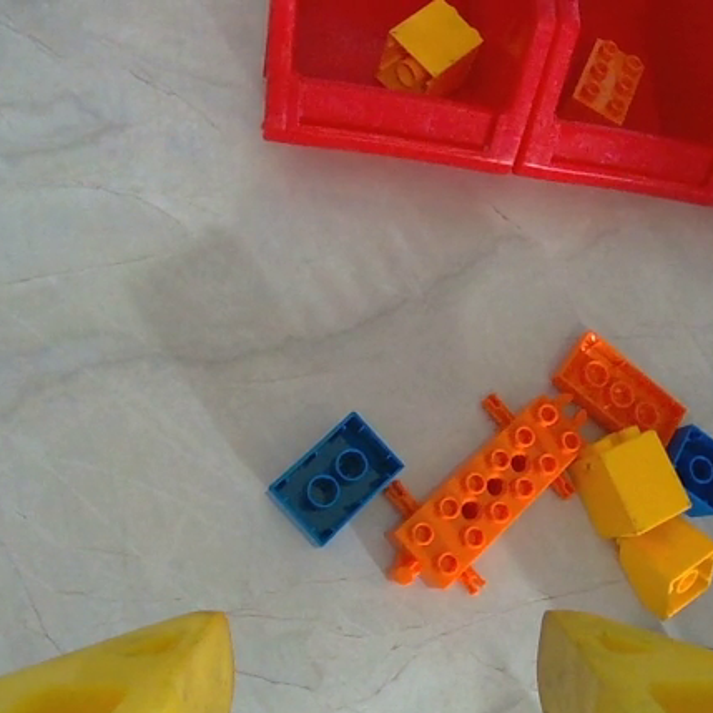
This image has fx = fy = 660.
gripper advance to level with the blue brick at (x=346, y=469) = 16.3 cm
jaw tips to the yellow brick at (x=627, y=482) forward along the gripper's axis = 17.2 cm
side shift to align with the yellow brick at (x=627, y=482) = Right by 10.8 cm
the blue brick at (x=346, y=469) lateral displacement from the fingertips = Left by 1.4 cm
